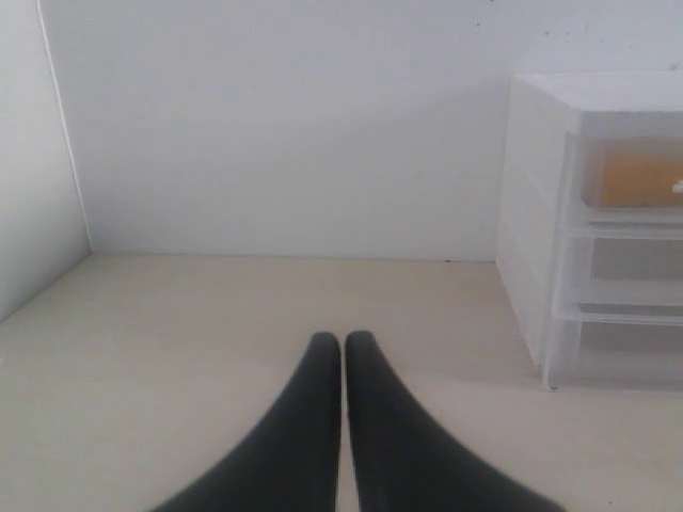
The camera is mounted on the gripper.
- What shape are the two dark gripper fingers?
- Long and tapered, narrowing towards the tips
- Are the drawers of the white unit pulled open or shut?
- The drawers look shut.
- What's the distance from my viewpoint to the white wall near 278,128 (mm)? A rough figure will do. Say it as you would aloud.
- Six hundred forty-three millimetres
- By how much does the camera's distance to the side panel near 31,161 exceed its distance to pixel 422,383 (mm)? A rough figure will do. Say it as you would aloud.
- One hundred seventy-two millimetres
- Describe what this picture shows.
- Two dark gripper fingers point over a mostly bare beige surface enclosed by white walls, with a white drawer unit on the right holding something orange in its top drawer.
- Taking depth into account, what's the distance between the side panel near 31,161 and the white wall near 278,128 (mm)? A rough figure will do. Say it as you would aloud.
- Two hundred ninety-four millimetres
